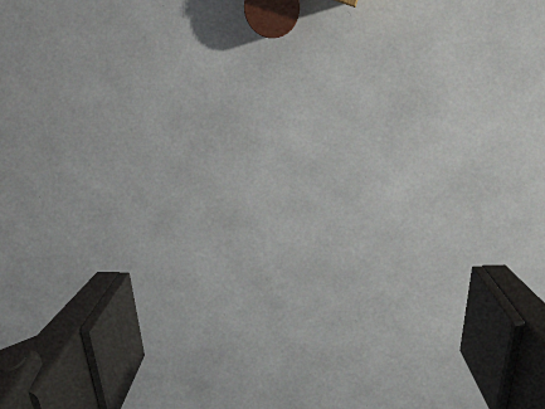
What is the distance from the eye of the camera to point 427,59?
0.352 m

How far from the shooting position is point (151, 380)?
53.2cm

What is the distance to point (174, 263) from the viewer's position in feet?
1.491

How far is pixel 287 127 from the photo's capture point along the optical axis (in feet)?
1.259

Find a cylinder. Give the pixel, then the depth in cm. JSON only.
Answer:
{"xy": [272, 6], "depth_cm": 32.3}

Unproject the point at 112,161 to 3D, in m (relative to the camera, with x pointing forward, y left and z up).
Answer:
(0.409, 0.137, 0.037)

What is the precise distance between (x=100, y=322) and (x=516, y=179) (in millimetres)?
389

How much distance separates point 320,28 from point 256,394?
400 mm

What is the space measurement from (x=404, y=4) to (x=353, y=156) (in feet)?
0.396

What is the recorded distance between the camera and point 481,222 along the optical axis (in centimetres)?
41.1

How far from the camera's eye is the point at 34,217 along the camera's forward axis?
44.0 centimetres

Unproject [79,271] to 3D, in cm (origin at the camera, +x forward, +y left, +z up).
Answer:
(46.6, 18.9, -6.6)

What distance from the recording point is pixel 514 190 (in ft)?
1.296

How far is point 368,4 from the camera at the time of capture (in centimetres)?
33.7
